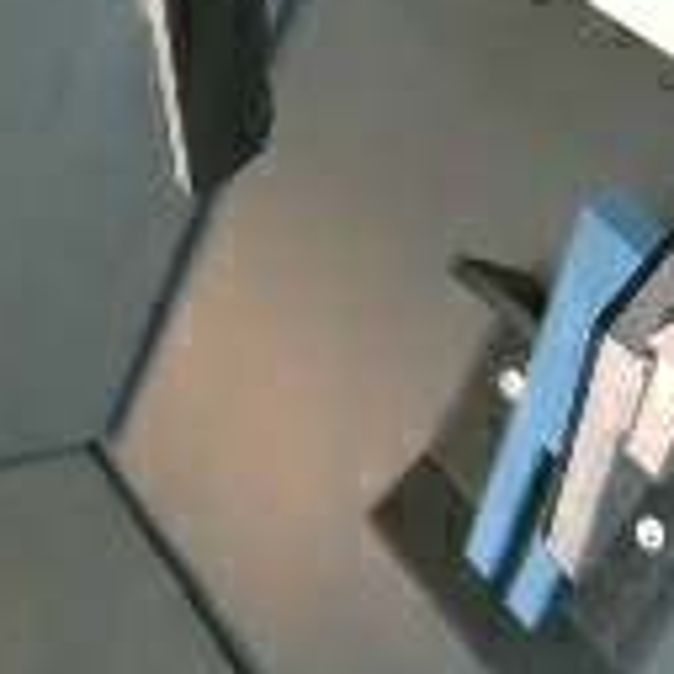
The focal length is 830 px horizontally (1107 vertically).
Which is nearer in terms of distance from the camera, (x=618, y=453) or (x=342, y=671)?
(x=618, y=453)

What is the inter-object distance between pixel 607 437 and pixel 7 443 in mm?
456

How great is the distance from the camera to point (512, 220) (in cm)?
38.1

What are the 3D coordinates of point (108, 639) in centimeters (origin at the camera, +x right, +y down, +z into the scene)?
(-13.0, 13.0, 46.2)

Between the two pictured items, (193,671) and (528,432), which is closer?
(528,432)

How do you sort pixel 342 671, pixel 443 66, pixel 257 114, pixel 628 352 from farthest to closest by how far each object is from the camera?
1. pixel 342 671
2. pixel 443 66
3. pixel 257 114
4. pixel 628 352

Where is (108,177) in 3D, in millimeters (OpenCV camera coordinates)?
(-124, -64, 461)

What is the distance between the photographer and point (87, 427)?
50.9 cm

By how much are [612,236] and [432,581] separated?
0.154 metres

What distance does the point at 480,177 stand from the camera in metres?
0.389

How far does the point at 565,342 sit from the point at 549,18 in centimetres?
13.9

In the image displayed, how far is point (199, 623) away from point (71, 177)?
0.198 metres

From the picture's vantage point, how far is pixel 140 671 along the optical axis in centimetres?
45.3

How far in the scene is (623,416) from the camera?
0.120 m

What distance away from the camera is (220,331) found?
1.542ft

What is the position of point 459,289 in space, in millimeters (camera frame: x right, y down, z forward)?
(58, -16, 394)

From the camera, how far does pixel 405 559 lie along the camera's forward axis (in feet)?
1.196

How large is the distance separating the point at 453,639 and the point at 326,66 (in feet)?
0.736

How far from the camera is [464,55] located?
394 millimetres

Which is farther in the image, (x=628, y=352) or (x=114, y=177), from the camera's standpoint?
(x=114, y=177)

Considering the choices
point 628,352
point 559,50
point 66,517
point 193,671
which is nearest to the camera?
point 628,352

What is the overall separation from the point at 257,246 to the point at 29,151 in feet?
0.416

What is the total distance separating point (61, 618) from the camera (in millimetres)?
468
